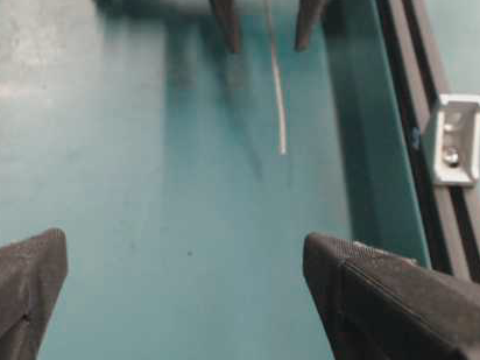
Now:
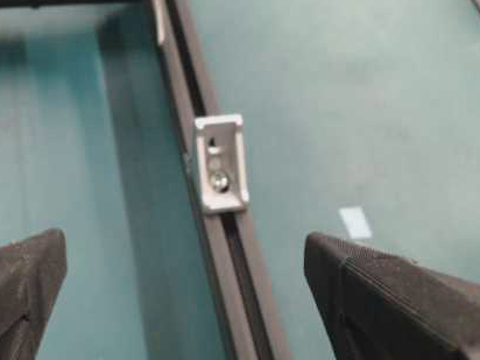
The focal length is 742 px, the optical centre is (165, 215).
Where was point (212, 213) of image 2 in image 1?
[442, 185]
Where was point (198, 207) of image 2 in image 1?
[426, 178]
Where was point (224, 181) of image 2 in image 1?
[454, 157]
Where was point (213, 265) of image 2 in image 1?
[439, 231]
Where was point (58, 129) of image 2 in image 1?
[282, 94]
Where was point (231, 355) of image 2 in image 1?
hidden
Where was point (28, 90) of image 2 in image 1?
[256, 55]
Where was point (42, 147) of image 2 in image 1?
[267, 108]
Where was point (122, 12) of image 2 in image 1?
out of view
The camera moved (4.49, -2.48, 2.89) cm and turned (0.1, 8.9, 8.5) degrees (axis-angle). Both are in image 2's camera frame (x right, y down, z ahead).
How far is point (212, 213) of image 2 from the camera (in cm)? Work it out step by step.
Match in image 1: (442, 185)
Lens distortion: small
Without the rotation = (442, 185) rotated by (-0.1, -8.9, -8.5) degrees = (310, 157)
Shift in x = 310 - 212 = 98 px
Pixels from centre = 310 - 165 = 145 px
Depth = (focal length · move right - pixels from centre · move ahead) / shift = (742 · 4.49 - 145 · 2.89) / 98 = (3331.58 - 419.05) / 98 = 2912.53 / 98 = 29.7 cm
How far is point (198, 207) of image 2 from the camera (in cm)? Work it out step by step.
Match in image 1: (426, 178)
Lens distortion: small
Without the rotation = (426, 178) rotated by (-0.1, -8.9, -8.5) degrees = (295, 152)
Shift in x = 295 - 198 = 97 px
Pixels from centre = 295 - 165 = 130 px
Depth = (focal length · move right - pixels from centre · move ahead) / shift = (742 · 4.49 - 130 · 2.89) / 97 = (3331.58 - 375.7) / 97 = 2955.88 / 97 = 30.5 cm
